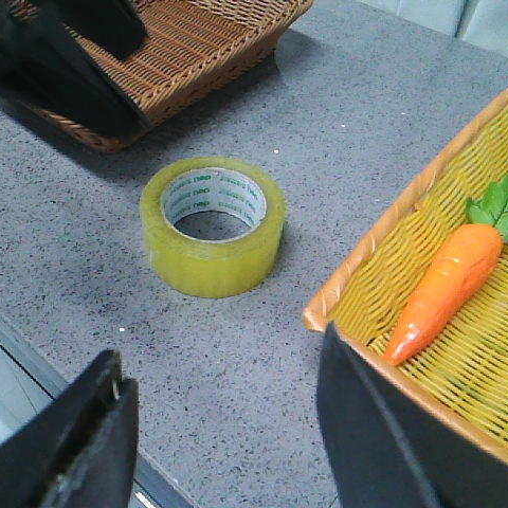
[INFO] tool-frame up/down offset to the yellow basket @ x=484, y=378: down 13.8 cm
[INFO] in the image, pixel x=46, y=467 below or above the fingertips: below
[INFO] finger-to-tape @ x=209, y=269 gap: 25.3 cm
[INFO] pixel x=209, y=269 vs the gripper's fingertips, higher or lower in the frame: higher
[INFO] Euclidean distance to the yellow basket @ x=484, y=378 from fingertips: 30.1 cm
